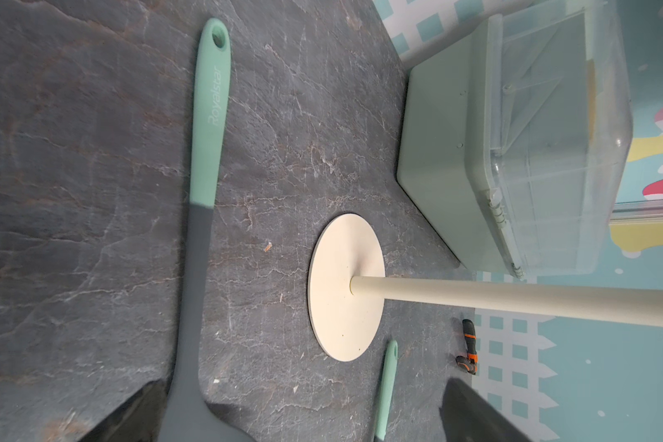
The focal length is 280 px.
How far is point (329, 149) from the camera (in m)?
0.273
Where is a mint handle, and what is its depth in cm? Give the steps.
Pixel: (212, 68)
Opposite edges: (193, 111), (226, 114)
Apparent size = sqrt((226 - 193)^2 + (114 - 111)^2) = 33 px
Real size ≈ 1.9 cm
Distance = focal length * real size / apparent size = 280 * 1.9 / 33 = 16.1 cm
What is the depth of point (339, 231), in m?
0.276
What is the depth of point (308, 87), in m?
0.252
